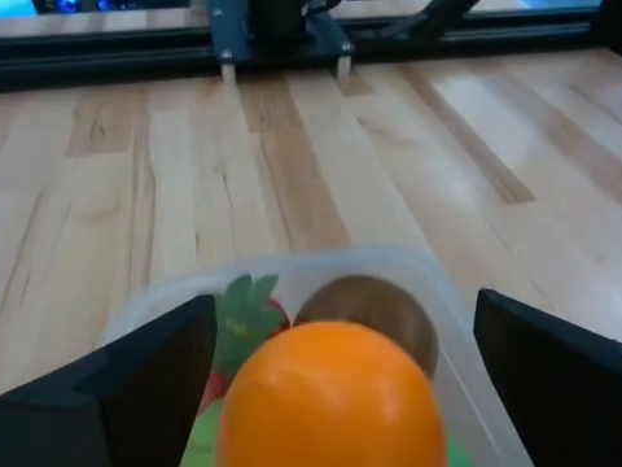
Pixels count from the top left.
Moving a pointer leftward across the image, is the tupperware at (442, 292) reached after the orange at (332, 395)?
no

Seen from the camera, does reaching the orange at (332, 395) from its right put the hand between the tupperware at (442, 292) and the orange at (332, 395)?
yes

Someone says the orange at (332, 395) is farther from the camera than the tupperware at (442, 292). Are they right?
no

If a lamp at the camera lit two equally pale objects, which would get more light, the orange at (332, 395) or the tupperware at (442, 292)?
the orange

